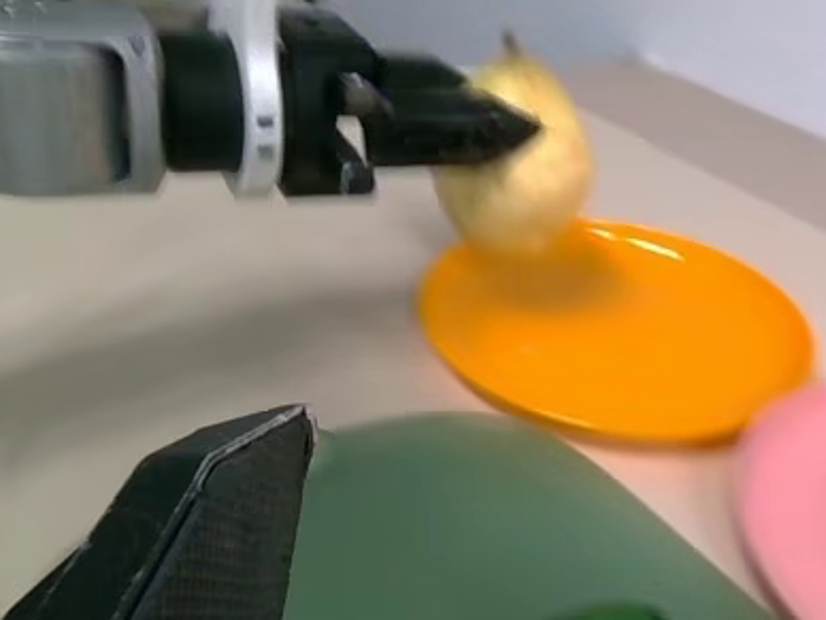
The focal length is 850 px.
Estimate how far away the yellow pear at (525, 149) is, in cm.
38.6
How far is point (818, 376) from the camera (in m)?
0.427
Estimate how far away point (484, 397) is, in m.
0.379
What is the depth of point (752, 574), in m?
0.305
